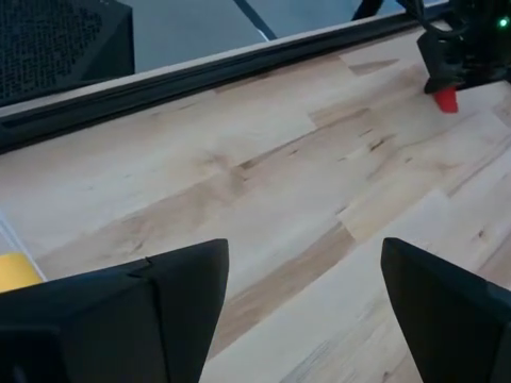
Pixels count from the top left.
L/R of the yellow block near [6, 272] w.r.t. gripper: left
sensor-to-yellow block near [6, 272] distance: 0.214 metres
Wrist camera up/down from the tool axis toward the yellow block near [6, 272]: down
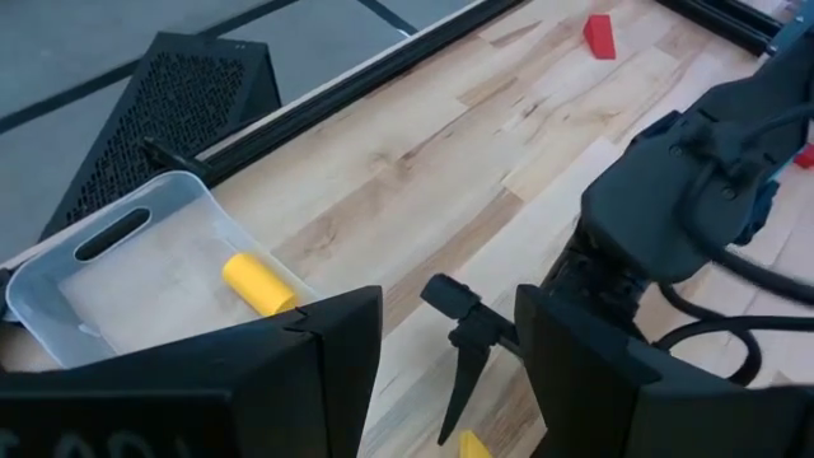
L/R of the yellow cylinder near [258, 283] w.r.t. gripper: left
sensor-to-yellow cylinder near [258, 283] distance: 0.334 metres
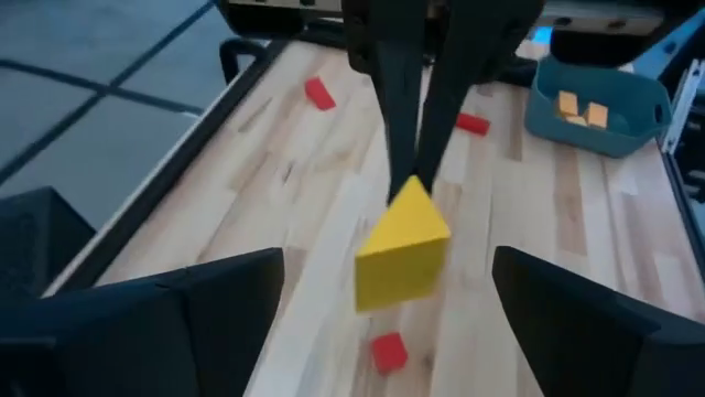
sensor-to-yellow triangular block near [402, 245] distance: 0.108 metres
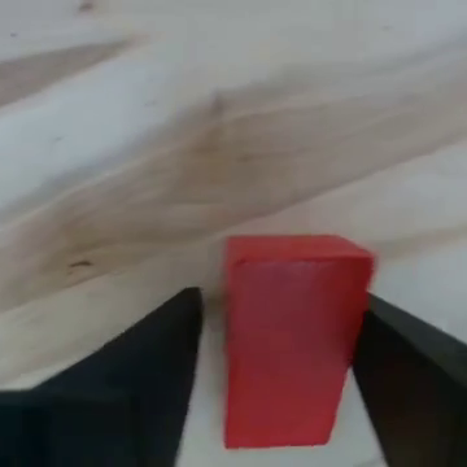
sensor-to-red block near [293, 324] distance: 0.088 metres
